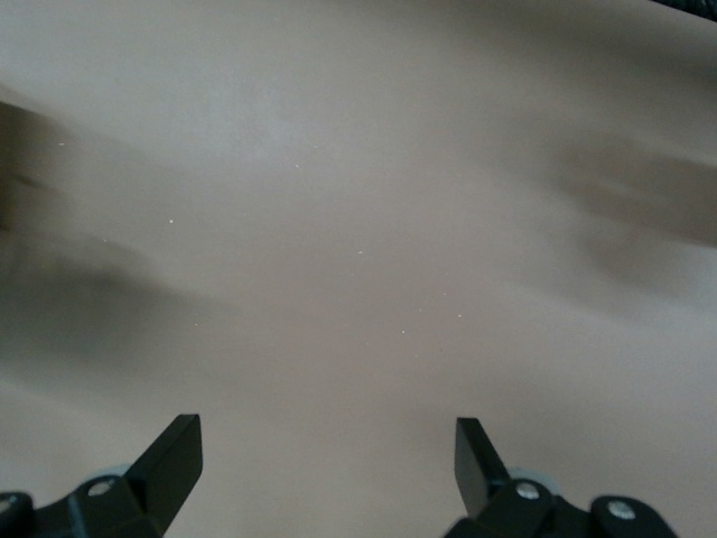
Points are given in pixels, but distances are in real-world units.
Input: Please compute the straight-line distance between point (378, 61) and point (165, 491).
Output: Around 21.5in.
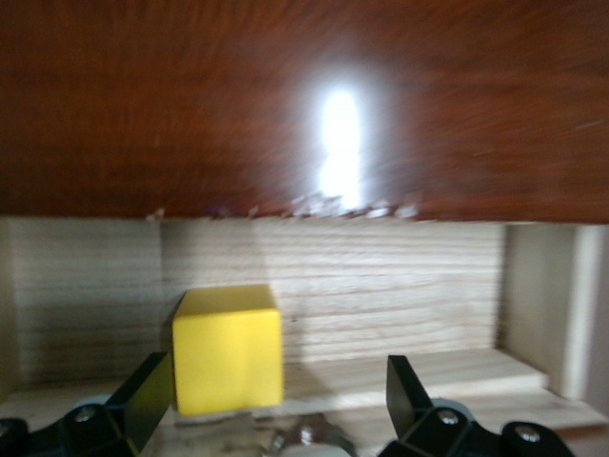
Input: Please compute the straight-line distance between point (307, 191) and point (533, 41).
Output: Around 4.4in.
